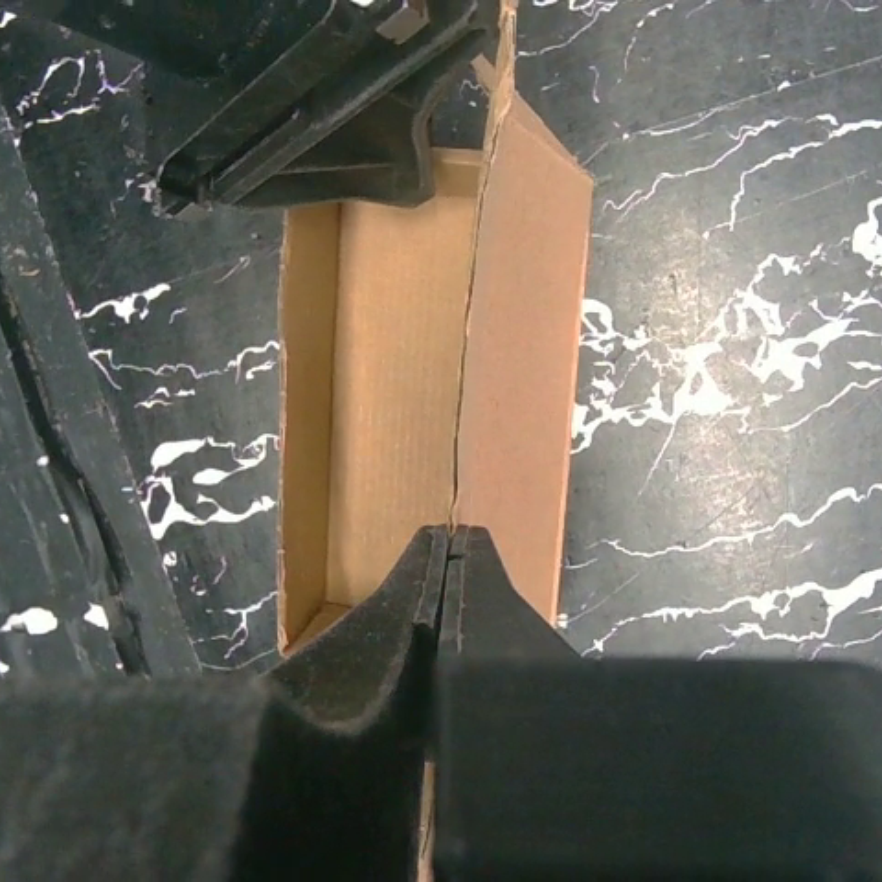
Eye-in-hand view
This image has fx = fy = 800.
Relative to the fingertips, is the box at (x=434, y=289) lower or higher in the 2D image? Higher.
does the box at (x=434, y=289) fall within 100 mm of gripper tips No.
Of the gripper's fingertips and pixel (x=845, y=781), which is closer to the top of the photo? The gripper's fingertips.
